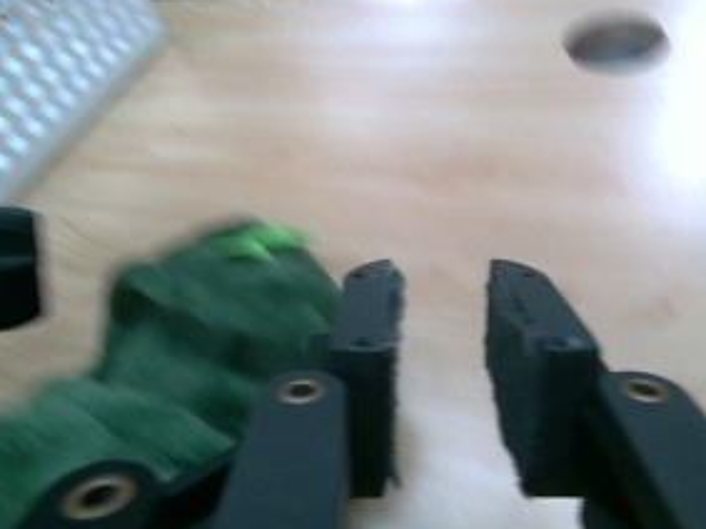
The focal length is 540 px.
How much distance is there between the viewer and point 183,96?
1.222 ft

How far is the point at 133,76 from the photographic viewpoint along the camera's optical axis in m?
0.410

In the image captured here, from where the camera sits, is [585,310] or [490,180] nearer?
[585,310]

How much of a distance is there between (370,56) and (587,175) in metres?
0.170

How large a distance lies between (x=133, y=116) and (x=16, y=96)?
0.211 ft

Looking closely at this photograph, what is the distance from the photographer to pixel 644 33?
27.7 centimetres

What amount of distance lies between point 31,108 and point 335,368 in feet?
1.139

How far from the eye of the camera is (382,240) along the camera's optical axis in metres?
0.237

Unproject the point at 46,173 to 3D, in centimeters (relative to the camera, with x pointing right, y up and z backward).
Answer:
(-19.2, 5.7, -35.7)

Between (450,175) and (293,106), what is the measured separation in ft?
0.401

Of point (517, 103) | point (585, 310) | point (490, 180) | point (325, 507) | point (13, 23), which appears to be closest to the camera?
point (325, 507)

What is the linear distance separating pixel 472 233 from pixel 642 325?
0.250 ft

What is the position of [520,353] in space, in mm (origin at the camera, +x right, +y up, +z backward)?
(25, -13, -78)

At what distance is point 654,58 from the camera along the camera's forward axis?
26.2 centimetres

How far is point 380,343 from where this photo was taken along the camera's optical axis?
7.8 cm

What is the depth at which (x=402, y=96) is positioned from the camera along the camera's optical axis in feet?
0.989

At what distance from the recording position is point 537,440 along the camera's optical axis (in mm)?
72

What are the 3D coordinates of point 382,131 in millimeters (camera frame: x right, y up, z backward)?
(16, 70, -287)

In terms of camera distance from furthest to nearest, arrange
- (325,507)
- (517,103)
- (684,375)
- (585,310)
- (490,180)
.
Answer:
(517,103) > (490,180) > (585,310) > (684,375) > (325,507)

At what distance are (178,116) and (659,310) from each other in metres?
0.301

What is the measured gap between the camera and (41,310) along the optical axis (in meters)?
0.184

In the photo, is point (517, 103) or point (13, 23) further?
point (13, 23)
